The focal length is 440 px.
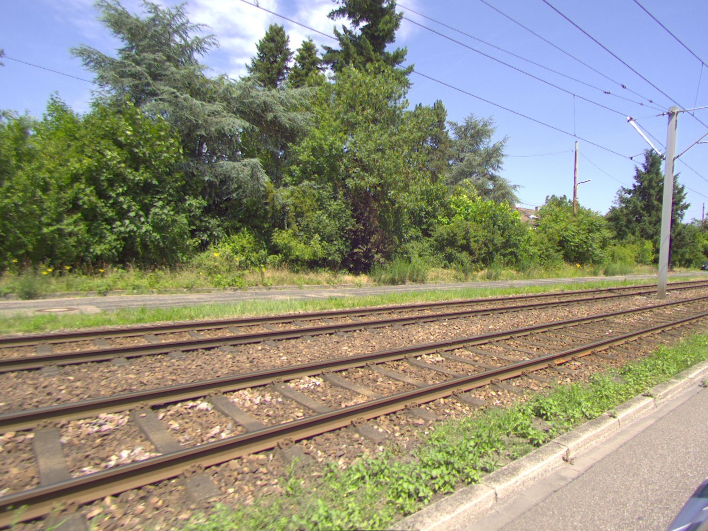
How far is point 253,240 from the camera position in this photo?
18389 millimetres

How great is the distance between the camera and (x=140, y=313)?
29.2ft

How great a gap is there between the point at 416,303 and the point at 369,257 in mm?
9032

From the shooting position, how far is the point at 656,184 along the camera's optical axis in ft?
177

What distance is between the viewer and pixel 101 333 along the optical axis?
283 inches

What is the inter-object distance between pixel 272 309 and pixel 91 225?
8399 millimetres

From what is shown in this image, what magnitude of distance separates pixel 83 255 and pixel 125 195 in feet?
7.56

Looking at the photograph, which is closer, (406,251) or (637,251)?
(406,251)

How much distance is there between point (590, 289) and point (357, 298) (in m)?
11.5

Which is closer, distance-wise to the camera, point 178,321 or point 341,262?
point 178,321

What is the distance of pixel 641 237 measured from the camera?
49851 mm

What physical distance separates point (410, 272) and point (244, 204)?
884 centimetres

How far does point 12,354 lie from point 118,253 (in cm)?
1017

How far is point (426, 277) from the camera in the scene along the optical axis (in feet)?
74.6

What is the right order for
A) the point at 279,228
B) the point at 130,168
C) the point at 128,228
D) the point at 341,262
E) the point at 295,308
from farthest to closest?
the point at 341,262 > the point at 279,228 > the point at 130,168 > the point at 128,228 > the point at 295,308

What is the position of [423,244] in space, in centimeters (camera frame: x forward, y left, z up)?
(2778, -443, 131)

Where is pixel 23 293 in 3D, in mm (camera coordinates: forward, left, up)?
(12427, 9092, -730)

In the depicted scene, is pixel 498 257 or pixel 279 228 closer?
pixel 279 228

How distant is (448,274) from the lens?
24818 millimetres

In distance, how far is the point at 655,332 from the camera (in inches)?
344

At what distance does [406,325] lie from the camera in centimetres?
897

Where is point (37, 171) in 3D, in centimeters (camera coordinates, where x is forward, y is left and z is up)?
(1342, 943, 269)

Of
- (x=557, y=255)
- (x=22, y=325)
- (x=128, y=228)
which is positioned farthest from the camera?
(x=557, y=255)
